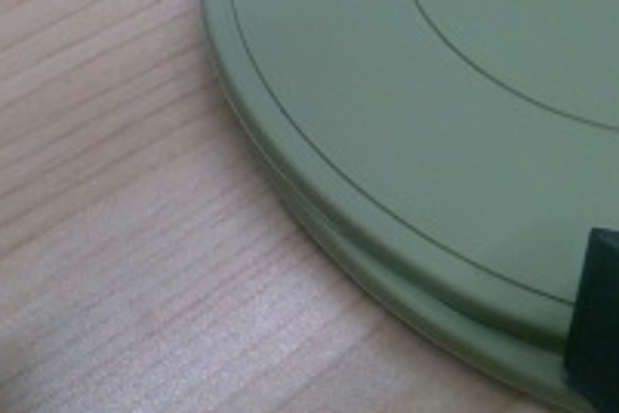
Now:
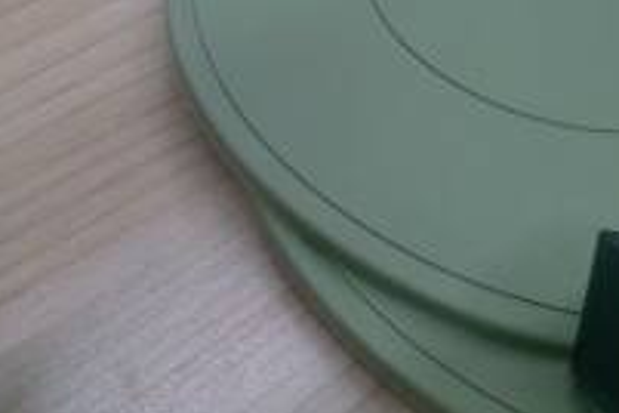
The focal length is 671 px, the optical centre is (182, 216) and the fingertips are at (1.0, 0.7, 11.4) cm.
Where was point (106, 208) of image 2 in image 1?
[115, 156]
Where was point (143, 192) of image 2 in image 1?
[151, 141]
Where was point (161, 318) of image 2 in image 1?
[173, 259]
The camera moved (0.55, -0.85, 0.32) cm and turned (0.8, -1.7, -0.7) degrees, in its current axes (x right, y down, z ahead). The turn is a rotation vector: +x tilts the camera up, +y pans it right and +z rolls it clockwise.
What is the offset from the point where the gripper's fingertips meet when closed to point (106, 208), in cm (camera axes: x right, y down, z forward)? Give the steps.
Same point in image 1: (115, 156)
Lens distortion: small
Without the rotation = (115, 156) rotated by (-0.8, 1.7, 0.7) degrees = (136, 165)
Shift in y = 165 - 208 = -43 px
Pixels from centre = 165 - 216 = -51 px
Depth = (focal length × move down - pixels from centre × move ahead) / shift = (671 × (-0.85) - (-51) × 0.32) / (-43) = (-570.35 - (-16.32)) / (-43) = -554.03 / (-43) = 12.9 cm
Right of the camera = (x - centre x) × depth / focal length = (106 - 182) × 12.9 / 671 = -1.5 cm
Down from the camera = (y - centre y) × depth / focal length = (208 - 216) × 12.9 / 671 = -0.2 cm
Offset = (right, down, depth) - fingertips = (-1.5, -0.2, 12.9) - (1.0, 0.7, 11.4) = (-2.5, -0.9, 1.5) cm
If I closed now, would that point be between the fingertips? no
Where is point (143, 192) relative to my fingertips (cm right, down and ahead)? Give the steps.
Same point in image 1: (151, 141)
Lens distortion: small
Without the rotation = (151, 141) rotated by (-0.8, 1.7, 0.7) degrees = (172, 150)
Shift in y = 150 - 192 = -42 px
Pixels from centre = 150 - 216 = -66 px
Depth = (focal length × move down - pixels from centre × move ahead) / shift = (671 × (-0.85) - (-66) × 0.32) / (-42) = (-570.35 - (-21.12)) / (-42) = -549.23 / (-42) = 13.1 cm
Right of the camera = (x - centre x) × depth / focal length = (143 - 182) × 13.1 / 671 = -0.8 cm
Down from the camera = (y - centre y) × depth / focal length = (192 - 216) × 13.1 / 671 = -0.5 cm
Offset = (right, down, depth) - fingertips = (-0.8, -0.5, 13.1) - (1.0, 0.7, 11.4) = (-1.8, -1.2, 1.7) cm
If I closed now, would that point be between the fingertips? no
